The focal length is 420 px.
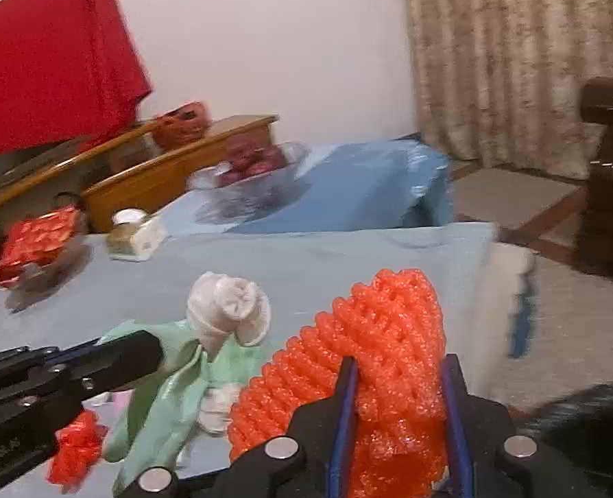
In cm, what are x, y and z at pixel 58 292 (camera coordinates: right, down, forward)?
(-52.0, 8.3, 76.0)

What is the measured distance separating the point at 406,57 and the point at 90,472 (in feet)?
8.801

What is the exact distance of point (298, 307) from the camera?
496 millimetres

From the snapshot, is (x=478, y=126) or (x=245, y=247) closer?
(x=245, y=247)

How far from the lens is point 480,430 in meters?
0.081

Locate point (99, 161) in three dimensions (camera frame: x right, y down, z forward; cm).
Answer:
(-79.8, -32.3, 143.4)

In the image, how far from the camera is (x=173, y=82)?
1.778 metres

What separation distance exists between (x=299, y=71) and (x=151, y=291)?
178.1cm

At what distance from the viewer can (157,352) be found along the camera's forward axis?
16.9 centimetres

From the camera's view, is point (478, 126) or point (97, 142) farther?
point (478, 126)

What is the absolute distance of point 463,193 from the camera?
2001mm

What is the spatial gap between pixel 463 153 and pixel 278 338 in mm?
2316

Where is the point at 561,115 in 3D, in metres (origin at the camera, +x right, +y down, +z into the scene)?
(1.266, -0.706, 1.788)

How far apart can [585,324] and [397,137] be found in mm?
1880

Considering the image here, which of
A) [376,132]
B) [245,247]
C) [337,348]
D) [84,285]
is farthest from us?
[376,132]

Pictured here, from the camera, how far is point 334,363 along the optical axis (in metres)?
0.132

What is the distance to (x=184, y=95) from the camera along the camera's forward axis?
5.996 feet

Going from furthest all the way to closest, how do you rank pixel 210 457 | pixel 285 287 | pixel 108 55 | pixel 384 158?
pixel 108 55
pixel 384 158
pixel 285 287
pixel 210 457

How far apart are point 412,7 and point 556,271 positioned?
1952 millimetres

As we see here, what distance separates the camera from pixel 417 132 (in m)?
2.664

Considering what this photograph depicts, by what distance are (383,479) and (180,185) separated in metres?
1.558

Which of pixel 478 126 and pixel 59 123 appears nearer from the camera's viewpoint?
pixel 59 123

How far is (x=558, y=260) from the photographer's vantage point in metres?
1.275
